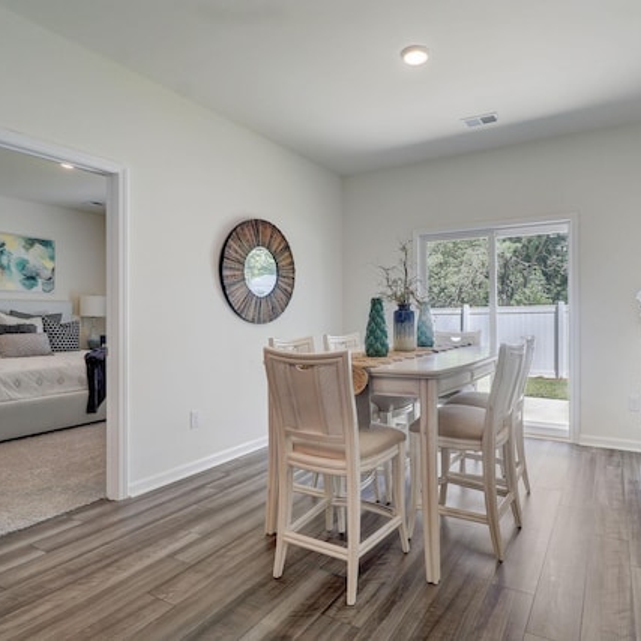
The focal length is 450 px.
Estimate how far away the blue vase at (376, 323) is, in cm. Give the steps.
Endpoints: (374, 297), (377, 357)
Real size ≈ 33.4 cm
Apparent size = sqrt((377 - 374)^2 + (357 - 297)^2) = 60 px
Distance from the camera = focal length * real size / apparent size = 450 * 33.4 / 60 = 250.5 cm
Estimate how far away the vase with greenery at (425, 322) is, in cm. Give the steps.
Endpoints: (425, 302), (425, 347)
Real size ≈ 30.6 cm
Apparent size = 347 - 302 = 45 px
Distance from the camera = focal length * real size / apparent size = 450 * 30.6 / 45 = 306.0 cm
